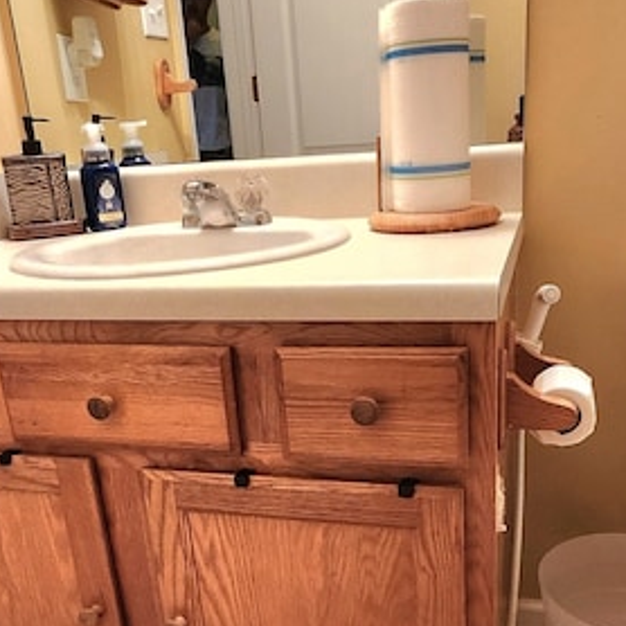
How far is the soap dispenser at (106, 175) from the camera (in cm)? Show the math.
Edges: (93, 117), (107, 231)
True size ≈ 21.0 cm
Size in pixels = √((107 − 93)² + (231 − 117)²) = 115 px
Focal length ≈ 760 px
Depth = focal length × true size ÷ size in pixels = 760 × 21.0 ÷ 115 = 138.8 cm
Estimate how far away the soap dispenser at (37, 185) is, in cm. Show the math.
Edges: (31, 114), (44, 238)
True size ≈ 22.0 cm
Size in pixels = √((44 − 31)² + (238 − 114)²) = 125 px
Depth = focal length × true size ÷ size in pixels = 760 × 22.0 ÷ 125 = 133.8 cm
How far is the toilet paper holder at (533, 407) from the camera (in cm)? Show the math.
Edges: (515, 340), (515, 432)
True size ≈ 10.8 cm
Size in pixels = 432 − 340 = 92 px
Depth = focal length × true size ÷ size in pixels = 760 × 10.8 ÷ 92 = 89.2 cm
